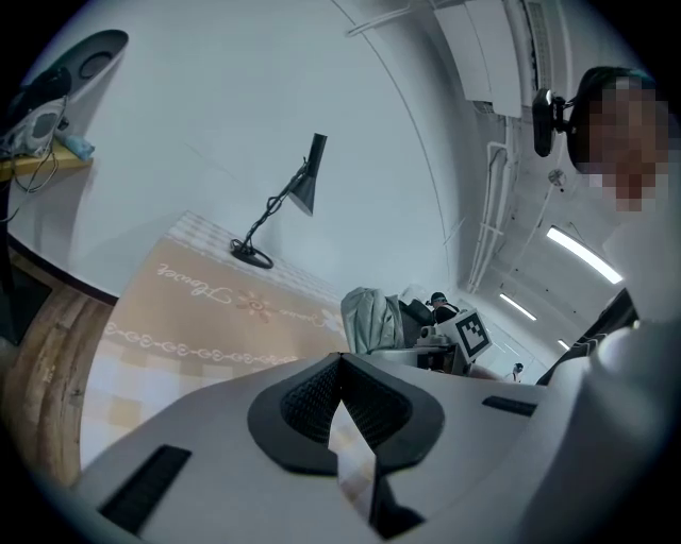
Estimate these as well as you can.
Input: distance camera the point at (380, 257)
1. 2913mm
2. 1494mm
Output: 2
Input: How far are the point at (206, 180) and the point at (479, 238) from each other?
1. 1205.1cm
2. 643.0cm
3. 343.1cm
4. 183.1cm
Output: 3
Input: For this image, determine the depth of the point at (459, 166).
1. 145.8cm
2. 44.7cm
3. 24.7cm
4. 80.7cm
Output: 1
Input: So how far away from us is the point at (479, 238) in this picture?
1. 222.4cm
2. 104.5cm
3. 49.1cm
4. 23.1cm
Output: 1
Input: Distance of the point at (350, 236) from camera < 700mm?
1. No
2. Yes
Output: 1
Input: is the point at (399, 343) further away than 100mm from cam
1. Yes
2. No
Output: 1
